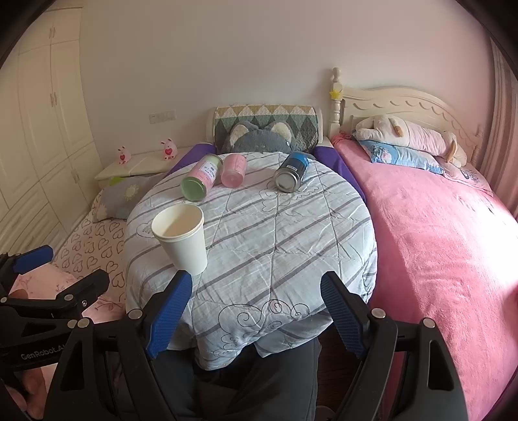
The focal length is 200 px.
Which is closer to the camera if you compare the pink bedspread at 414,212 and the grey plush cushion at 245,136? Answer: the pink bedspread
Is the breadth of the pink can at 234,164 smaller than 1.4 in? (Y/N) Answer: N
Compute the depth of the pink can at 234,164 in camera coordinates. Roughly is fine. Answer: 18 in.
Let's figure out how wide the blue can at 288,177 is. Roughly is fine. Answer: The blue can at 288,177: about 2 in.
